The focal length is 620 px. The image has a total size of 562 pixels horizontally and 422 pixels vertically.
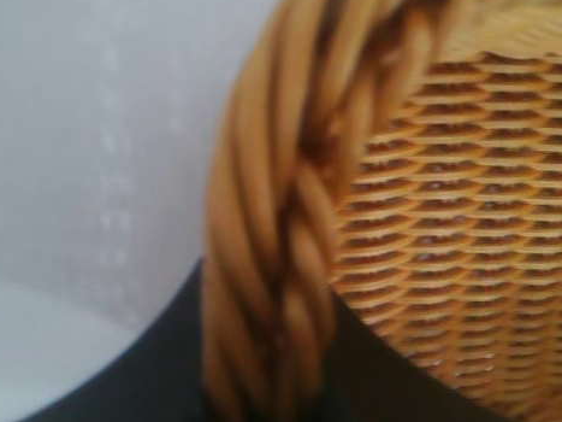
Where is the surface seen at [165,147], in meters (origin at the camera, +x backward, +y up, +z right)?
(-0.166, 0.017, -0.031)

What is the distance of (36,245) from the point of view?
0.165 m

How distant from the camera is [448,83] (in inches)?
5.97

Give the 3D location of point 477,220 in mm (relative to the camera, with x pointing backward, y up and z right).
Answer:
(-170, -2, 53)

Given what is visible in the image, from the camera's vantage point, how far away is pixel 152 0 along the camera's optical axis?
0.494 ft

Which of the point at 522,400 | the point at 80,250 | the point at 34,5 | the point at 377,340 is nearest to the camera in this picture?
the point at 377,340

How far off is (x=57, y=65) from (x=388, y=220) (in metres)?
0.092

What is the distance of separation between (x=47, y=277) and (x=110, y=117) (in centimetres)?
4.8

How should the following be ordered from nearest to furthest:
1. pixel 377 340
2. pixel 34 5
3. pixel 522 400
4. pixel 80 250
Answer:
pixel 377 340 < pixel 34 5 < pixel 80 250 < pixel 522 400

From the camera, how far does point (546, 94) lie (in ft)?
0.525

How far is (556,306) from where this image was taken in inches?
7.41

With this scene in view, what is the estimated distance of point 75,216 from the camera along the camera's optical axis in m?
0.165

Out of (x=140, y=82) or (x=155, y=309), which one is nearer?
(x=140, y=82)

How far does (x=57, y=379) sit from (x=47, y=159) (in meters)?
0.066

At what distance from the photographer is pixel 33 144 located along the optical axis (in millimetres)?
155

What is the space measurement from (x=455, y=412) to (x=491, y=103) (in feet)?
0.354

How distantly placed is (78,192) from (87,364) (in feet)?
0.174

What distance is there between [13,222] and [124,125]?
0.125 ft

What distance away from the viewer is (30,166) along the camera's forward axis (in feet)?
0.513

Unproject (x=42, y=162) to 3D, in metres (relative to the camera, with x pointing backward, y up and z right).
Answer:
(-0.157, 0.012, -0.061)

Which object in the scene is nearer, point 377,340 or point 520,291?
point 377,340

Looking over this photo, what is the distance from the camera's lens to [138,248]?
0.174 metres

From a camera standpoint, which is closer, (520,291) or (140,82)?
(140,82)
